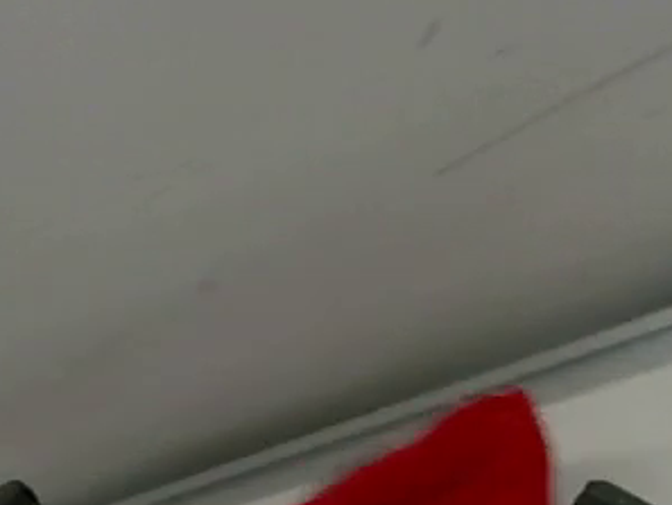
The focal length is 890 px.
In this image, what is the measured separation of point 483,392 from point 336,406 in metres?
0.103

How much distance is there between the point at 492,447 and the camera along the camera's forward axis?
17.53 inches

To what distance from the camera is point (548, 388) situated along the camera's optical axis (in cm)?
48.9

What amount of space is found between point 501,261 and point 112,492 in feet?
1.236

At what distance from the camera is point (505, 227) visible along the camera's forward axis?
16.71 inches

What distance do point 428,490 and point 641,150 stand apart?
19.6 centimetres

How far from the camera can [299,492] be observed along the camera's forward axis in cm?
54.2

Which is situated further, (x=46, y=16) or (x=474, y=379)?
(x=474, y=379)

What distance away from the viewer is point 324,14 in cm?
31.1

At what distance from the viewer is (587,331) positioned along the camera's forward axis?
1.670 feet

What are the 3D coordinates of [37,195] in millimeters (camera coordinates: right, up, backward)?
(-125, 23, -373)

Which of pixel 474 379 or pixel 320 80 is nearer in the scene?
pixel 320 80

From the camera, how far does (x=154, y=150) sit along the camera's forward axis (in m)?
0.358

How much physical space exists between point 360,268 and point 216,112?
0.130 metres

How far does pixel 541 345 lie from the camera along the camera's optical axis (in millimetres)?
522

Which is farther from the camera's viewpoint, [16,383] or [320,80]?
[16,383]

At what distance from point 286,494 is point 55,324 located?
18.3 cm

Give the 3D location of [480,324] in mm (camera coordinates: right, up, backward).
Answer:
(81, -41, -498)

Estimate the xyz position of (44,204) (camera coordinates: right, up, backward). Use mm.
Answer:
(-124, 20, -380)

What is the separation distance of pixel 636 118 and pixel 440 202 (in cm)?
8.9

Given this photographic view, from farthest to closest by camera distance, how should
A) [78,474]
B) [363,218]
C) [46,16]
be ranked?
[78,474]
[363,218]
[46,16]

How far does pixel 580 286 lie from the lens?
1.548 ft

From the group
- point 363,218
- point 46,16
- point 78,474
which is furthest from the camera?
point 78,474
